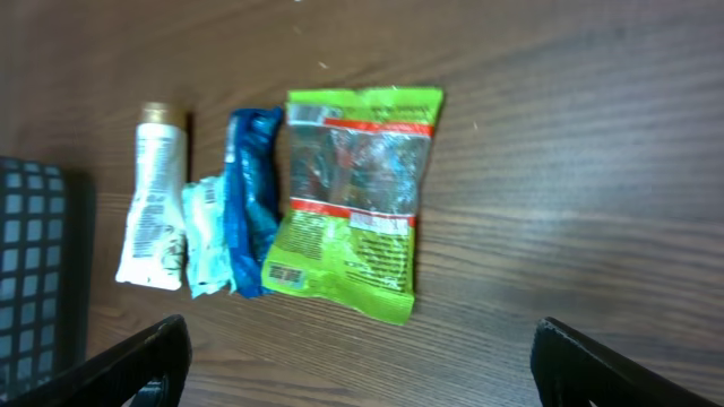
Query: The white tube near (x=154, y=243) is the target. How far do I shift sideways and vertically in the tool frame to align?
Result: 231 mm to the left; 142 mm down
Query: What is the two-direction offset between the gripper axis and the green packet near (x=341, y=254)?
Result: 15 mm to the left; 88 mm down
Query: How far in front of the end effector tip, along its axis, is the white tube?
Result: ~280 mm
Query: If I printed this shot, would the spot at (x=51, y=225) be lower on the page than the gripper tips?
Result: no
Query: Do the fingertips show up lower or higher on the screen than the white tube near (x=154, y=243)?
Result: lower
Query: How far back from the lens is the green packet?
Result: ~291 mm
